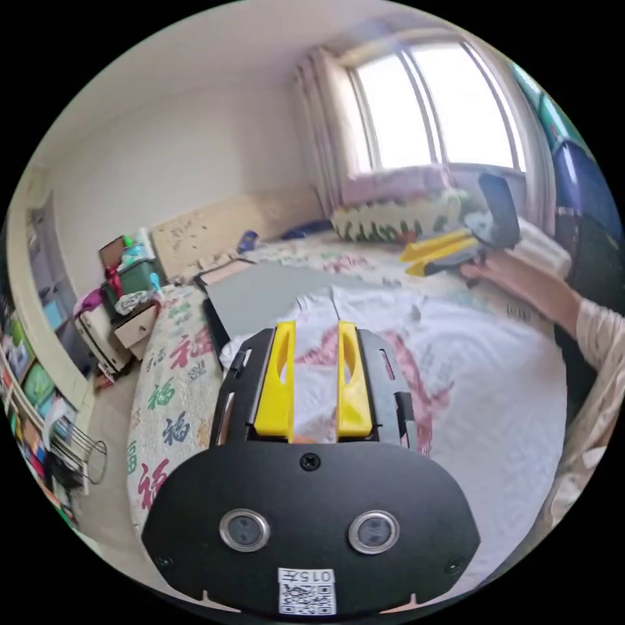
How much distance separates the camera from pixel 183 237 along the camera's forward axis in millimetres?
1650

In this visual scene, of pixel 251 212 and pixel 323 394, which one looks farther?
pixel 251 212

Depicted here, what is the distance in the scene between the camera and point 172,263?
1638 mm

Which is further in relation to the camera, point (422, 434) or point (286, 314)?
point (286, 314)

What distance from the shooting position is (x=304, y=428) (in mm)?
282

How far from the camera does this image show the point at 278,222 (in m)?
2.177

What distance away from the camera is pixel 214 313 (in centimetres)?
76.2

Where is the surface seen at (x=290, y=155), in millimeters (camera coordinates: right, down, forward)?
(-349, -2259, 1918)

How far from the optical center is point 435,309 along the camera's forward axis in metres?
0.453

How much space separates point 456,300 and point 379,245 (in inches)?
32.32

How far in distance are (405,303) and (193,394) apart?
0.656 metres

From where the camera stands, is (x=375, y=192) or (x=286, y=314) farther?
(x=375, y=192)

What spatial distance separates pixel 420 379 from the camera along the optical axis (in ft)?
0.995

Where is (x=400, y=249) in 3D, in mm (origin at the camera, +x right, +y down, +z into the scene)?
(529, -436, 1032)

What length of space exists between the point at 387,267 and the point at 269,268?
2.414 ft

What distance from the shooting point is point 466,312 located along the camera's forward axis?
0.408 m

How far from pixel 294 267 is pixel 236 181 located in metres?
1.794

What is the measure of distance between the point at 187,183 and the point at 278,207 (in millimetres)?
1213

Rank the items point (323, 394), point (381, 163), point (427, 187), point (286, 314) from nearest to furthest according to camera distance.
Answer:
point (323, 394) → point (286, 314) → point (427, 187) → point (381, 163)

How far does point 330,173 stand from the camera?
1870mm

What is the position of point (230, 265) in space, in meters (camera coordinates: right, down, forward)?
(-0.776, -0.485, 1.526)

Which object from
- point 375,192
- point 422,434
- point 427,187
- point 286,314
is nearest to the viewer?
point 422,434

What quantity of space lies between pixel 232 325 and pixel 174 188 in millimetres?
2177
